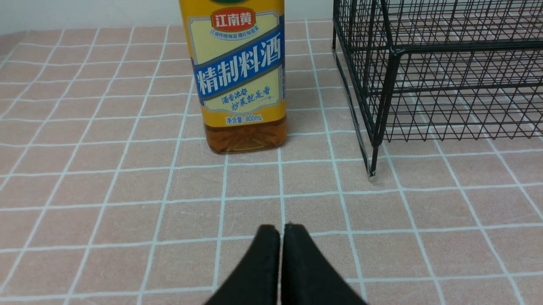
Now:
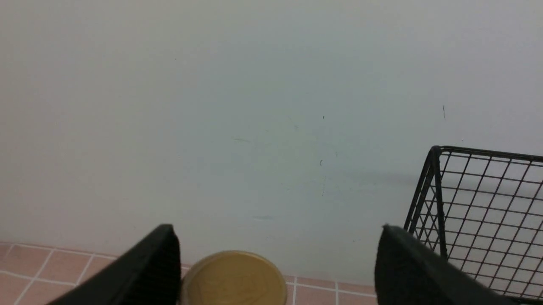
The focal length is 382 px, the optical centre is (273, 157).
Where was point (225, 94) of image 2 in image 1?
out of view
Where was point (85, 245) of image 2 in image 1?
[91, 21]
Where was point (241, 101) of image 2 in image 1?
out of view
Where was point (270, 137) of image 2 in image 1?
out of view
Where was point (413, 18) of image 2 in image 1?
out of view
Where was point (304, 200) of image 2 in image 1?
out of view
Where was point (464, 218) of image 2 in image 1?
out of view
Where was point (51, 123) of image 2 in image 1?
out of view
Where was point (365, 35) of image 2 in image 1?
out of view
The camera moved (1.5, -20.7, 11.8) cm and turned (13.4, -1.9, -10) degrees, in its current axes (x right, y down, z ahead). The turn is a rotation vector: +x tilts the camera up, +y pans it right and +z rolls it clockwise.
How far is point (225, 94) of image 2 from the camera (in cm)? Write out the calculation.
In image 1: out of view, so can't triangulate
Estimated depth ~ 34.6 cm
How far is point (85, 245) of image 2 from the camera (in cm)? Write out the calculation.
In image 1: (91, 21)
Lens distortion: small
Corrected for the turn = (91, 21) rotated by (-13.4, 1.9, 10) degrees = (133, 91)
Disparity in y = 91 - 245 = -154 px
Pixels from centre = 91 - 157 = -66 px
Depth = (focal length * move down - pixels from centre * move ahead) / disparity = (382 * (-20.7) - (-66) * 11.8) / (-154) = (-7907.4 - (-778.8)) / (-154) = -7128.6 / (-154) = 46.3 cm
